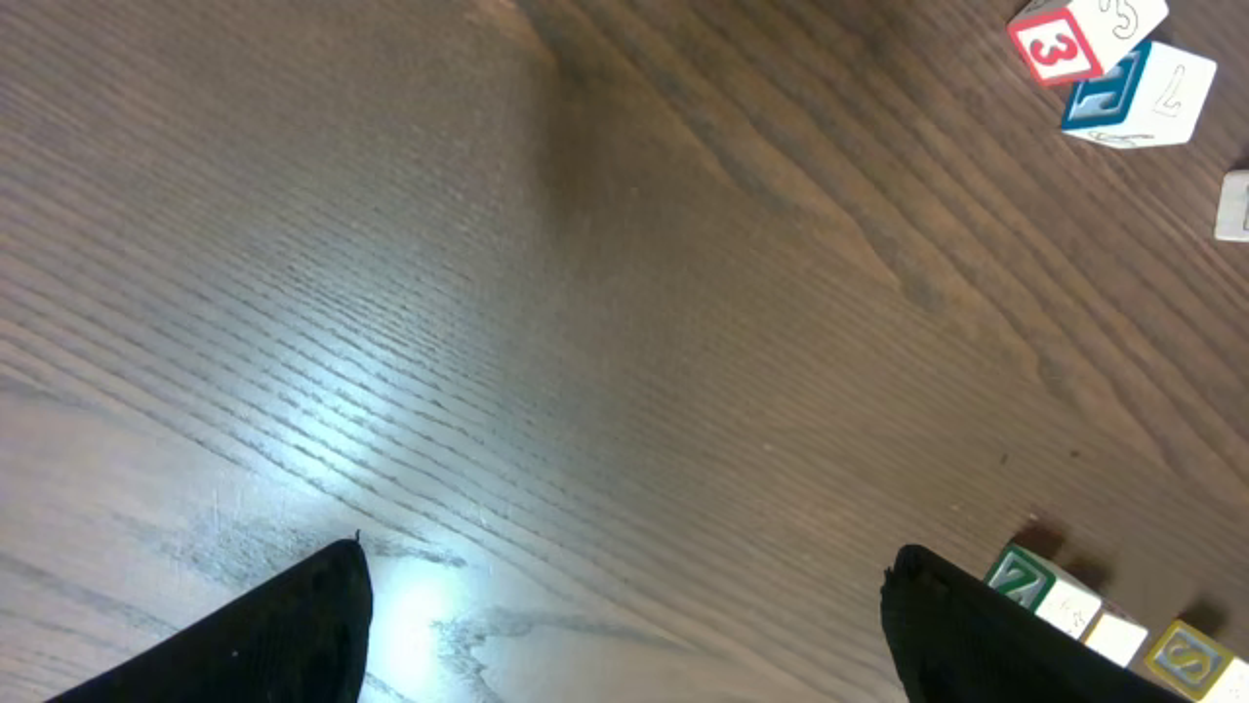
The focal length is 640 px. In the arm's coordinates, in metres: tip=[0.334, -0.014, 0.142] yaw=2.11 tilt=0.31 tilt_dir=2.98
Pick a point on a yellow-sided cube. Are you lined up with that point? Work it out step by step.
Yellow-sided cube: pixel (1191, 661)
Where the gripper would land: (544, 352)
Offset right in the image: about 0.327 m
Offset up in the image: about -0.169 m
Image right, in the arm's axes = (cos(yaw), sin(yaw)) = (cos(2.11), sin(2.11)) = (-0.513, 0.858)
Image up, in the arm's axes = (-sin(yaw), cos(yaw)) = (-0.858, -0.513)
Move = offset right * image right + offset up * image up = 0.327 * (-0.513, 0.858) + (-0.169) * (-0.858, -0.513) = (-0.023, 0.367) m
Goal = tip + move = (0.334, -0.014) + (-0.023, 0.367) = (0.311, 0.353) m
Distance to move = sqrt((-0.023)^2 + 0.367^2) = 0.368 m
Lined up (within 0.02 m)? 0.368 >= 0.02, so no
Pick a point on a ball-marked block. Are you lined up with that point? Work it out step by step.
Ball-marked block: pixel (1134, 108)
Where the gripper would land: (544, 352)
Offset right in the image: about 0.216 m
Offset up in the image: about 0.094 m
Image right, in the arm's axes = (cos(yaw), sin(yaw)) = (cos(2.11), sin(2.11)) = (-0.513, 0.858)
Image up, in the arm's axes = (-sin(yaw), cos(yaw)) = (-0.858, -0.513)
Move = offset right * image right + offset up * image up = 0.216 * (-0.513, 0.858) + 0.094 * (-0.858, -0.513) = (-0.191, 0.137) m
Goal = tip + move = (0.334, -0.014) + (-0.191, 0.137) = (0.143, 0.123) m
Distance to move = sqrt((-0.191)^2 + 0.137^2) = 0.235 m
Lined up (within 0.02 m)? 0.235 >= 0.02, so no
